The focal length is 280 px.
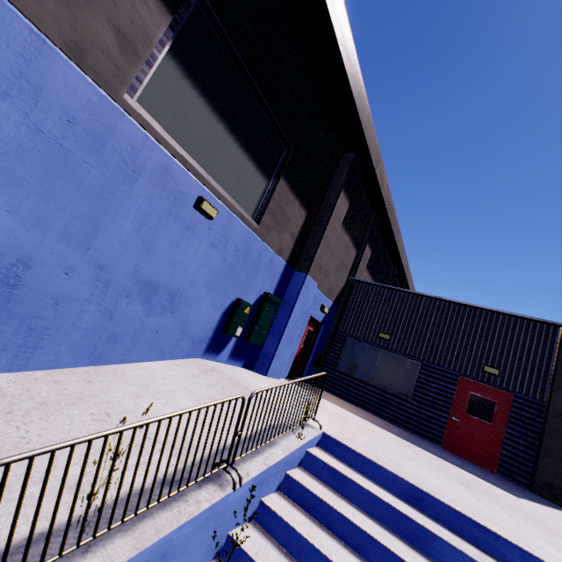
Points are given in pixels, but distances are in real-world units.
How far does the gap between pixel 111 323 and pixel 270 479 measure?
3.73 m

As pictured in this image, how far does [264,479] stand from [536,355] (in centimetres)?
1009

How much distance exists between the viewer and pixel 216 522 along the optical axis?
9.57 ft

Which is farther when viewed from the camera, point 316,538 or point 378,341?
point 378,341

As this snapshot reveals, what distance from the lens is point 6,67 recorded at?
342 cm

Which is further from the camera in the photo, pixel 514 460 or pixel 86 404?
pixel 514 460

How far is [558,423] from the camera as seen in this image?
8117mm

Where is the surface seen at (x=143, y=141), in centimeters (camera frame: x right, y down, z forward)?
(-237, -240, 486)

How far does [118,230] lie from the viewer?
15.9ft

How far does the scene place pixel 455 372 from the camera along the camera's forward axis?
32.5 feet

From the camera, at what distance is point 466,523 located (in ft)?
12.1

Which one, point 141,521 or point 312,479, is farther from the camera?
point 312,479

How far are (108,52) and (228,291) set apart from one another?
4979 mm

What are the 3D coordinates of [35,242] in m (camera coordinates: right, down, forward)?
(-3.49, -0.54, 3.99)

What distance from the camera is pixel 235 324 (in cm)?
748

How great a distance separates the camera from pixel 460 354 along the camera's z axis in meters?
10.0

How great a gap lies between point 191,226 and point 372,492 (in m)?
5.59

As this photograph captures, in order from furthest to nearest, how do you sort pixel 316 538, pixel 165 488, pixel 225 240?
pixel 225 240, pixel 316 538, pixel 165 488

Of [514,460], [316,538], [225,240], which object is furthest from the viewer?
[514,460]

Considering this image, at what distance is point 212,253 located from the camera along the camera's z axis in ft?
21.6

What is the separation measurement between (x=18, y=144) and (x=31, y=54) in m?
1.13

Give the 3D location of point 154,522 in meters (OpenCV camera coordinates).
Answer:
(-1.10, 2.09, 2.44)

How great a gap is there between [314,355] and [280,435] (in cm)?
781
